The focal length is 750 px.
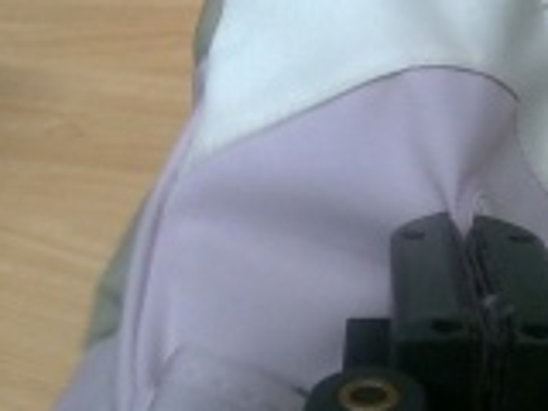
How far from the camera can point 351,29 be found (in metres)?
0.114

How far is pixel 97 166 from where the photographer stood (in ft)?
1.222

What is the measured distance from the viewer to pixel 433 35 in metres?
0.114

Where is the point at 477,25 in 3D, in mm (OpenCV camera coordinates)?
(33, -29, 120)

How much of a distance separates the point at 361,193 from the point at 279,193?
0.012 m

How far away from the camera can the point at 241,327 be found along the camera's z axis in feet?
0.337

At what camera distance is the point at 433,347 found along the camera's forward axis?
0.075 meters

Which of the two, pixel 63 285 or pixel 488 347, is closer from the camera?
pixel 488 347

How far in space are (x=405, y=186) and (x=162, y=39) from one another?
0.346 meters

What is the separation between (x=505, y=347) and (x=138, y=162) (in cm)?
30.7

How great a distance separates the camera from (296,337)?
0.331 feet

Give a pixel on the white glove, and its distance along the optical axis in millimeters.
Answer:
[416, 94], 109 millimeters

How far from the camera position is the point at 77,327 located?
0.311 meters

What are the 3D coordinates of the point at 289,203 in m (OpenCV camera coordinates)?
(0.003, 0.000, 0.107)

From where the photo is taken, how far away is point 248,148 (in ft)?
0.355

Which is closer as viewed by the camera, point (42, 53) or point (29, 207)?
point (29, 207)

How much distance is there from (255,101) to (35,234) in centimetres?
26.2
